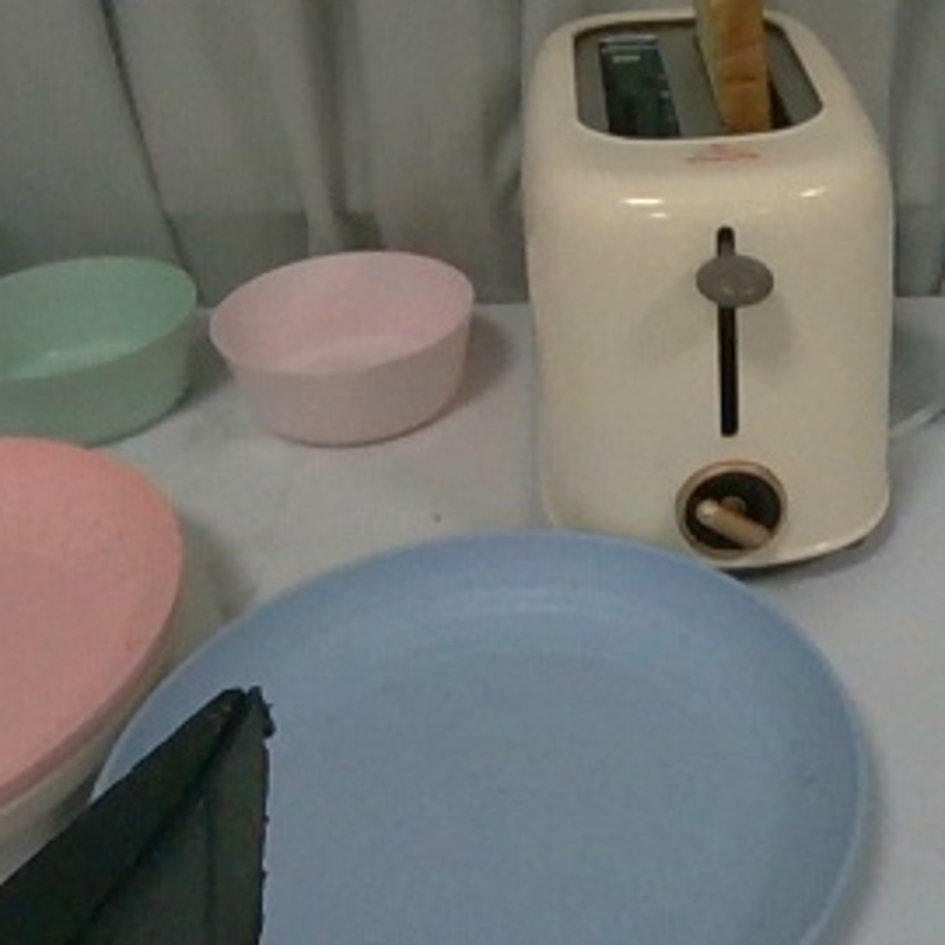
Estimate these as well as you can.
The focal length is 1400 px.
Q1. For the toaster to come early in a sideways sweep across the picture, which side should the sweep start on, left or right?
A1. right

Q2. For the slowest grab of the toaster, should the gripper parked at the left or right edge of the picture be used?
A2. left

